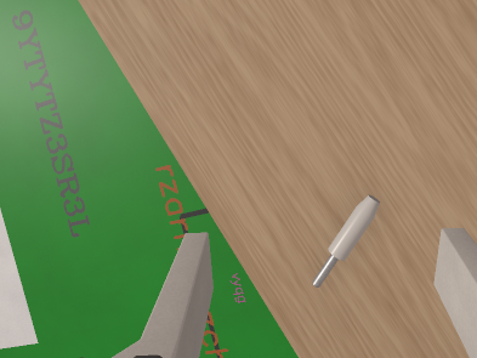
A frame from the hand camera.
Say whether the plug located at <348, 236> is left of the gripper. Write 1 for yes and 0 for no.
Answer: 0
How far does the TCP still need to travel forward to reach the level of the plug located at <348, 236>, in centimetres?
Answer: 3.1 cm
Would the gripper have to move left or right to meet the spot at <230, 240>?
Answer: left
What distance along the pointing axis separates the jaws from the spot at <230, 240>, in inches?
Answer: 2.0 in
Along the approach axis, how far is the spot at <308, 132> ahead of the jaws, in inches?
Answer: 2.2 in
